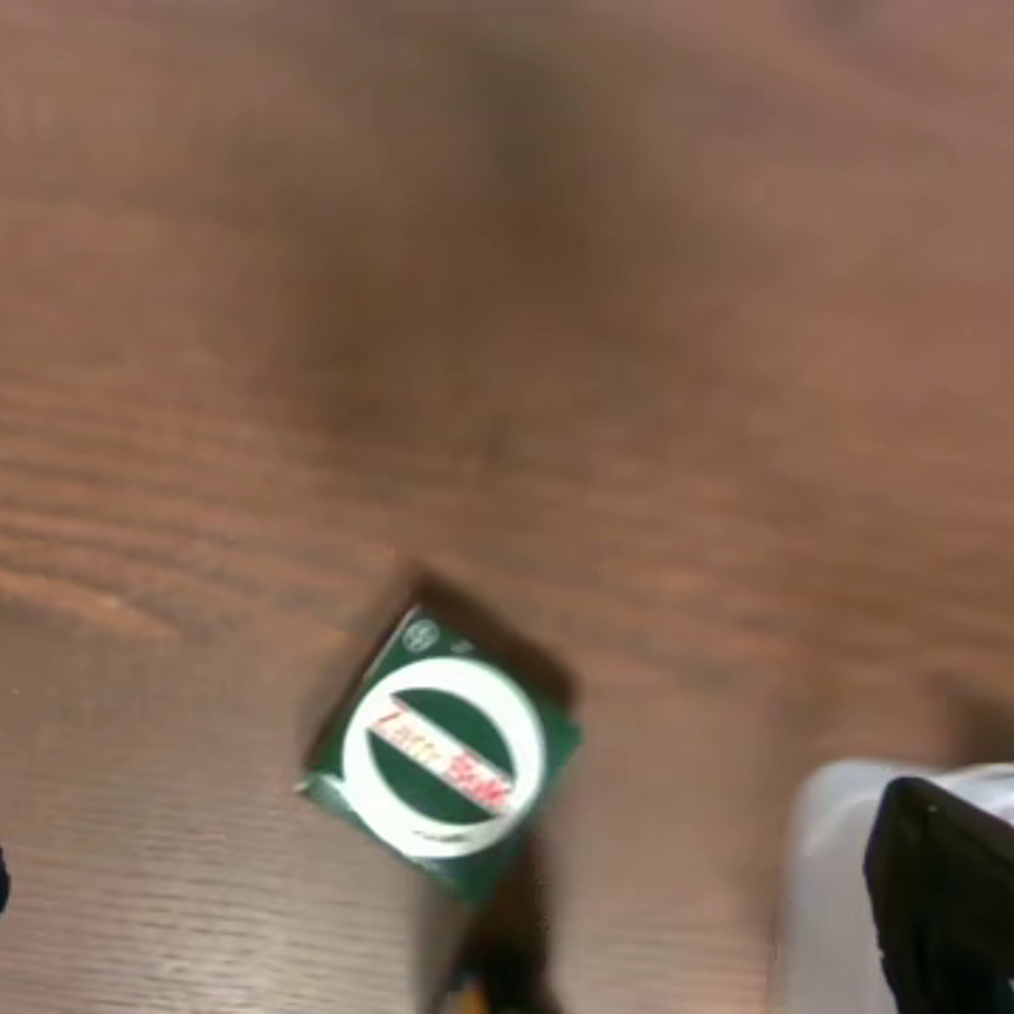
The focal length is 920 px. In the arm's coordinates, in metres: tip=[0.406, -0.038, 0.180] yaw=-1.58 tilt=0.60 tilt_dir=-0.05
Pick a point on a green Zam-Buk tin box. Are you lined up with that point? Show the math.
Green Zam-Buk tin box: at (452, 736)
Going straight down, the gripper lands at: (385, 712)
Error right in the picture ≈ 0.019 m
Error up in the picture ≈ -0.006 m
Picture right, in the arm's axes = (cos(yaw), sin(yaw)) = (cos(-1.58), sin(-1.58)) = (-0.009, -1.000)
Picture up, in the arm's axes = (-sin(yaw), cos(yaw)) = (1.000, -0.009)
Move = error right * picture right + error up * picture up = 0.019 * (-0.009, -1.000) + (-0.006) * (1.000, -0.009) = (-0.006, -0.019) m
Target = tip + move = (0.406, -0.038) + (-0.006, -0.019) = (0.400, -0.057) m
Length of the move = sqrt((-0.006)^2 + (-0.019)^2) = 0.01992 m
Lined up (within 0.02 m)? 0.01992 < 0.02, so yes
